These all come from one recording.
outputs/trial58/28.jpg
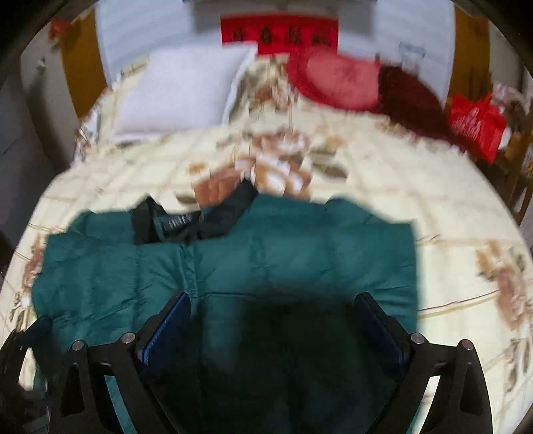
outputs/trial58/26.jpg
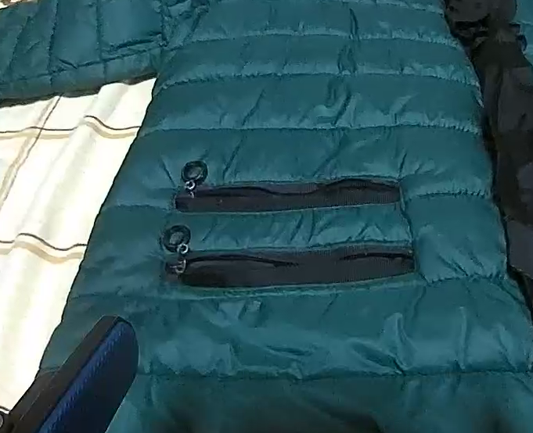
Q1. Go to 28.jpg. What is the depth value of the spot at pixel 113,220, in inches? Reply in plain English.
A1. The depth at the spot at pixel 113,220 is 8.6 inches.

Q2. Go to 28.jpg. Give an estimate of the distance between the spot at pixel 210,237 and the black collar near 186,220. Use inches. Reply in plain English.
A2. The spot at pixel 210,237 and the black collar near 186,220 are 1.6 inches apart.

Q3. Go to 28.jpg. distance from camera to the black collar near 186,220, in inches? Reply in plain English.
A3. The photo places the black collar near 186,220 at a depth of 8.2 inches.

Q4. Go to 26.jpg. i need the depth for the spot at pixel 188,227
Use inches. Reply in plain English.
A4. From where the picture was taken, the spot at pixel 188,227 is about 8.8 inches away.

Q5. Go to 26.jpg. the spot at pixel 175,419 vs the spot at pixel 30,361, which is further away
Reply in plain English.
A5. Out of the spot at pixel 175,419 and the spot at pixel 30,361, the one further from the camera is the spot at pixel 30,361.

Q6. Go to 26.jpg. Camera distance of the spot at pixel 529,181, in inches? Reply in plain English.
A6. Seen from the camera, the spot at pixel 529,181 lies at a depth of 8.7 inches.

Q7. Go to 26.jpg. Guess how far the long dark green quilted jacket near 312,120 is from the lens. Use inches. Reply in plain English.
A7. Relative to the camera, the long dark green quilted jacket near 312,120 sits at a depth of 10.1 inches.

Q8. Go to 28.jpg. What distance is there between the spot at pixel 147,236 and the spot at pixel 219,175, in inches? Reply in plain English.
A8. Measured point to point, the spot at pixel 147,236 and the spot at pixel 219,175 are 6.3 inches apart.

